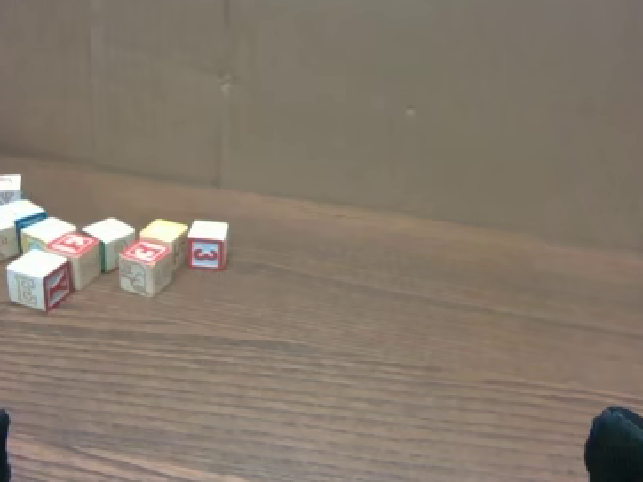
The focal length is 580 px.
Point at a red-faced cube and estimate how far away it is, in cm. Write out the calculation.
Position in the image: (208, 232)
Edges: (206, 267), (209, 221)
Size in pixels = sqrt((209 - 206)**2 + (267 - 221)**2) = 46 px
Actual size ~ 3.8 cm
Depth = focal length * actual size / size in pixels = 580 * 3.8 / 46 = 47.9 cm
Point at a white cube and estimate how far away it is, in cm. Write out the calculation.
Position in the image: (39, 280)
Edges: (39, 251), (39, 308)
Size in pixels = 308 - 251 = 57 px
Actual size ~ 4.1 cm
Depth = focal length * actual size / size in pixels = 580 * 4.1 / 57 = 41.7 cm
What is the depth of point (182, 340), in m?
0.40
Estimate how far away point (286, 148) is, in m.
0.61
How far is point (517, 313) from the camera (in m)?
0.47
